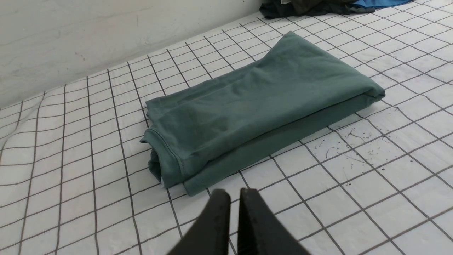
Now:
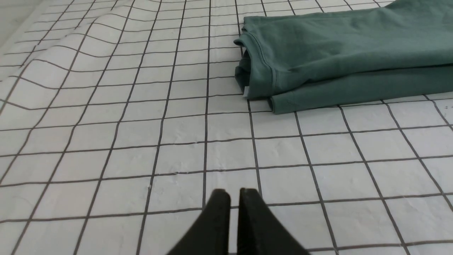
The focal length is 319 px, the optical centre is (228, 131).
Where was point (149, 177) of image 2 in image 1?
out of view
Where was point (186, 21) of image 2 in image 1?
[94, 118]
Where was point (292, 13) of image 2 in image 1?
[186, 85]
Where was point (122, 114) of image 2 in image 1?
[58, 241]
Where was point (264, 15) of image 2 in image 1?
[163, 94]
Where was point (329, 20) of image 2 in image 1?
[215, 93]
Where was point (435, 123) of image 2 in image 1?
[310, 164]
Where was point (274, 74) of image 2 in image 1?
[180, 164]
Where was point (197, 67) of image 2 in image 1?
[115, 166]
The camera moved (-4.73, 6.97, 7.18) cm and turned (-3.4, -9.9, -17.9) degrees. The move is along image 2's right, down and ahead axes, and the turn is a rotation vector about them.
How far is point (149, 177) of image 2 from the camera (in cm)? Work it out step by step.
In image 1: out of view, so can't triangulate
Depth by eye: about 29.4 cm
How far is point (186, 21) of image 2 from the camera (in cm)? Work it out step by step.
In image 1: (94, 118)
Lens distortion: small
Corrected for the turn = (94, 118) rotated by (3.4, 9.9, 17.9) degrees = (166, 70)
Shift in y = 70 - 21 = 49 px
Pixels from centre = 70 - 131 = -61 px
Depth = (focal length * move down - pixels from centre * move ahead) / shift = (319 * 6.97 - (-61) * 7.18) / 49 = (2223.43 - (-437.98)) / 49 = 2661.41 / 49 = 54.3 cm
